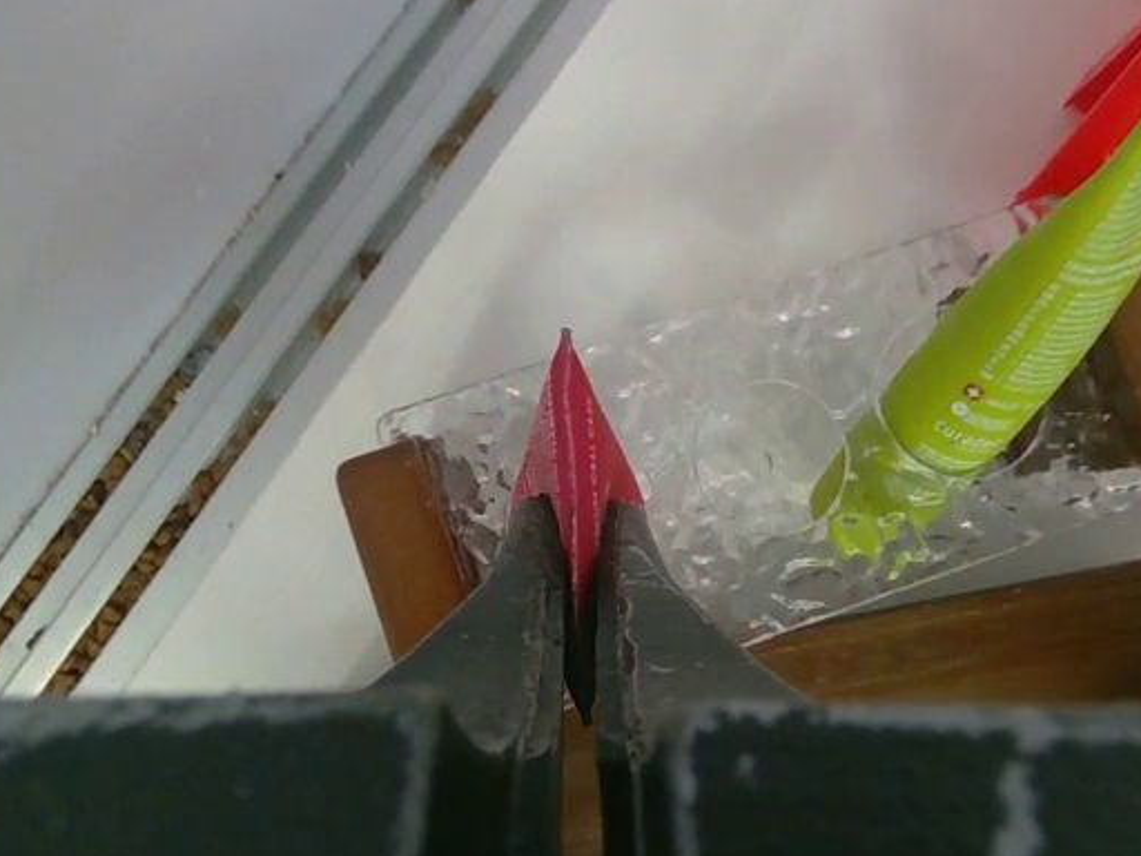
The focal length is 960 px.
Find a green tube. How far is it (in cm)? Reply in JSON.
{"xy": [1008, 342], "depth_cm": 19.5}
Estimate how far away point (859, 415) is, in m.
0.23
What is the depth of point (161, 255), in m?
0.31
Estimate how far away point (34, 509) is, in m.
0.32
